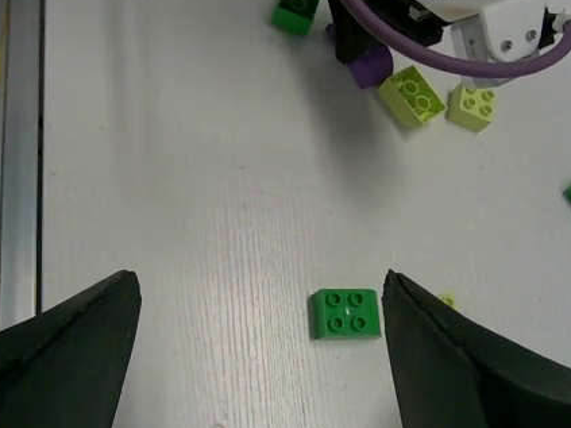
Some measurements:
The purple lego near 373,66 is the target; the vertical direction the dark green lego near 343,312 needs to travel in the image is up.
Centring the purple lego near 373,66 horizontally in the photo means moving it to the left.
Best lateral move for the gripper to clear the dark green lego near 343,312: left.
